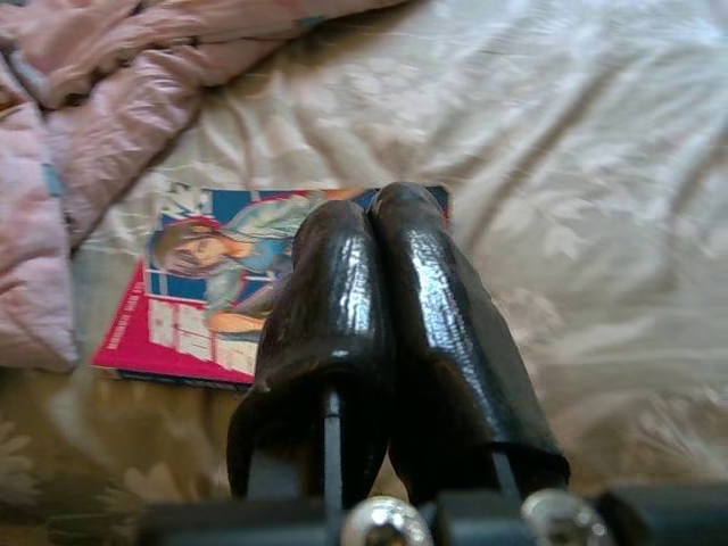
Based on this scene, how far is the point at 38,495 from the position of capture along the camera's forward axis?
292mm

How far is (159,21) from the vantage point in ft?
1.33

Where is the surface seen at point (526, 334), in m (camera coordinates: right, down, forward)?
(0.099, 0.040, 0.276)

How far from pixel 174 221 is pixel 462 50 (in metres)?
0.34

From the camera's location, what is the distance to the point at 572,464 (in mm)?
249

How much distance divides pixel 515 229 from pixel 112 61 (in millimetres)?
369

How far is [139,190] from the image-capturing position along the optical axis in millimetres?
377

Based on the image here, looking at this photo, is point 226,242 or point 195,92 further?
point 195,92

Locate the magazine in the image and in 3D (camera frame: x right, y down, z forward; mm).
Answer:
(193, 284), at (-110, 11, 301)

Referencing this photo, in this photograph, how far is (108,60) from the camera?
39.8 cm

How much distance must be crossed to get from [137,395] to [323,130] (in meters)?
0.26

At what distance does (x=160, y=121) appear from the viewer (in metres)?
0.39

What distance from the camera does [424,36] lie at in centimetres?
49.4

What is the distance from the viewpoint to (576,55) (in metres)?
0.45

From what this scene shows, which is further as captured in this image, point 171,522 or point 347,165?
point 347,165

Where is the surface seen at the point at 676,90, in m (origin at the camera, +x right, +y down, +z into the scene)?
(0.280, -0.158, 0.404)

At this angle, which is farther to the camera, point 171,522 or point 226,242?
point 226,242

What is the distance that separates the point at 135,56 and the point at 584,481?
0.46 m
